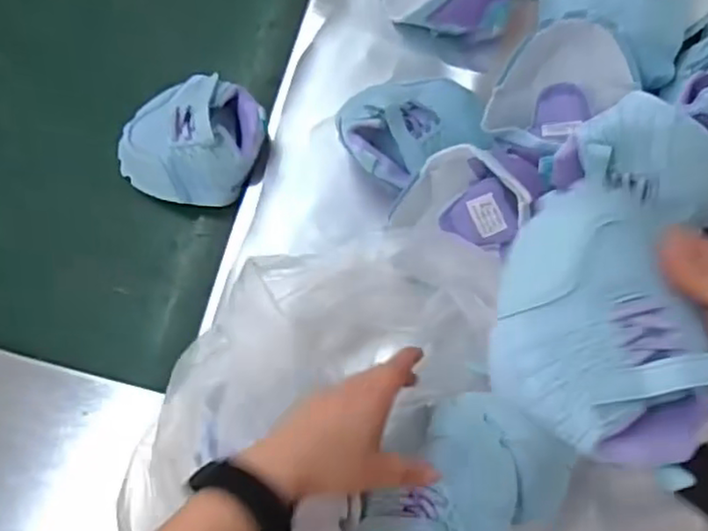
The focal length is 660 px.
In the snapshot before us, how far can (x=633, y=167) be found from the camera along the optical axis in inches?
20.14

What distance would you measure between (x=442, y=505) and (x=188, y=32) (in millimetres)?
537

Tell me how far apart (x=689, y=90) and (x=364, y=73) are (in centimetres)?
28.9

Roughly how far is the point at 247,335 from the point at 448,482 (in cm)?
18.6

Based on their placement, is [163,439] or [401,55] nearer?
[163,439]

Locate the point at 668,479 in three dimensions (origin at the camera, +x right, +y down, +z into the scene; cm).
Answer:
(14.8, 10.0, 28.4)

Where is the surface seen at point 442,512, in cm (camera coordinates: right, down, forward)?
(6.6, 18.1, 45.8)

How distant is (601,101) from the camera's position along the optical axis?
58.2 centimetres

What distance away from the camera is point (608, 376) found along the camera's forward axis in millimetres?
291

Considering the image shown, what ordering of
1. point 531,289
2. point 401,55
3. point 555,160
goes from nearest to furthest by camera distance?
point 531,289, point 555,160, point 401,55

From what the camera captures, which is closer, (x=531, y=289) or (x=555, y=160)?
(x=531, y=289)

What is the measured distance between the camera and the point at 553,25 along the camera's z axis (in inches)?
22.04

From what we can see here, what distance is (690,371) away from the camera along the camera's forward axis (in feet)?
0.934

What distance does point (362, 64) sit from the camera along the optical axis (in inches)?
25.98

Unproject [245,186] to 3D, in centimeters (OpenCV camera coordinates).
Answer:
(-9.3, -6.6, 63.0)

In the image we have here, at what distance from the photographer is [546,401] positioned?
11.66 inches

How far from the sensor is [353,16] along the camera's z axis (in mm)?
674

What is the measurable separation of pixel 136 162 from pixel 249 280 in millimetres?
196

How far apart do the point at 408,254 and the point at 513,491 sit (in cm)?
21.7

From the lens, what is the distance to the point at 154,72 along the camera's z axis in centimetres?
71.8

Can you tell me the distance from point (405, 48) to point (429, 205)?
0.575 ft

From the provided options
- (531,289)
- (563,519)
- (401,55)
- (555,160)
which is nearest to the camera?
(531,289)
